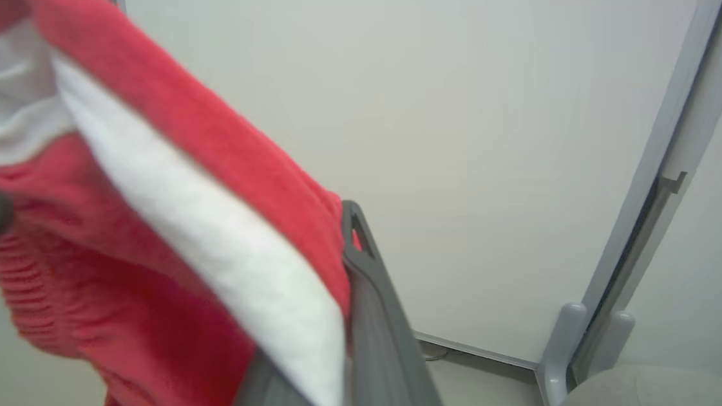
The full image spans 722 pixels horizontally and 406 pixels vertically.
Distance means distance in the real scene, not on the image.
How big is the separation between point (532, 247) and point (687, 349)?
0.340 metres

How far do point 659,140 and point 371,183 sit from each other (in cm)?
43.9

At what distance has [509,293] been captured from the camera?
2.011 feet

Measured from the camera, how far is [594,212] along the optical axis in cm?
52.0

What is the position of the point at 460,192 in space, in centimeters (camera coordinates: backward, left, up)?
(-56.2, -17.4, 2.0)

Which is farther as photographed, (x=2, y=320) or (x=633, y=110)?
(x=2, y=320)

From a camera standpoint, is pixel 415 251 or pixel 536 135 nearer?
pixel 536 135

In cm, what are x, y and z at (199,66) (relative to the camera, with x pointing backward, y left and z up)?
(-59.8, 32.2, 27.3)

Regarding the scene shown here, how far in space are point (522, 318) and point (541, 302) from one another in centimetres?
5.2

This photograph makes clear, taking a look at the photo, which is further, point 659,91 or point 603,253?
point 603,253

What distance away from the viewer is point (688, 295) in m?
0.533

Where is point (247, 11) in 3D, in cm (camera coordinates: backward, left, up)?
(-53.6, 20.2, 34.4)

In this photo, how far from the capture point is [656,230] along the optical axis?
1.670 feet

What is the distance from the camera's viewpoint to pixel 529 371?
732 millimetres

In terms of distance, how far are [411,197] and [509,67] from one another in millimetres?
260

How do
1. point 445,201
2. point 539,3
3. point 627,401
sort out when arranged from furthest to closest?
point 445,201
point 539,3
point 627,401

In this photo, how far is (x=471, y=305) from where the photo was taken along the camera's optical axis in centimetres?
64.3

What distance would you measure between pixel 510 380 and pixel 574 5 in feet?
2.350

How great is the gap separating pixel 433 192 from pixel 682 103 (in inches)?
14.44

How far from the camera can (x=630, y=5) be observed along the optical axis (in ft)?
1.347

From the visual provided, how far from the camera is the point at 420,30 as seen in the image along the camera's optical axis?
484mm

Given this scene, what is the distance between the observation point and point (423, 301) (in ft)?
2.189

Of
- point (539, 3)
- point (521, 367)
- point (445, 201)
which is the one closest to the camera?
point (539, 3)
